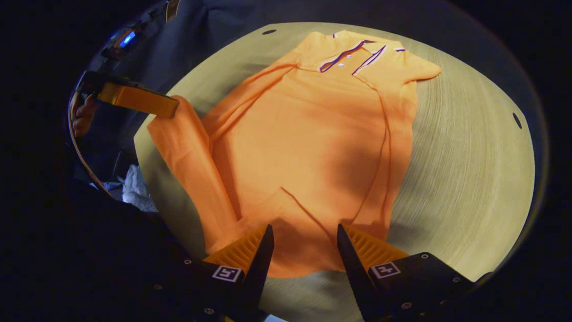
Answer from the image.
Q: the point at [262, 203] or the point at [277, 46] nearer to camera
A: The point at [262, 203]
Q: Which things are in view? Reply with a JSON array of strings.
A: ["orange shirt", "tan table", "black and orange gripper jaws", "black and white square markers"]
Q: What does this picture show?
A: An orange shirt with dark and white trim lies on a rounded tan table, with the black and orange jaws of a gripper at the bottom and another gripper at the left.
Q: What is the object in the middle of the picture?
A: It is an orange shirt.
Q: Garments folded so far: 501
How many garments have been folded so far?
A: 501 garments
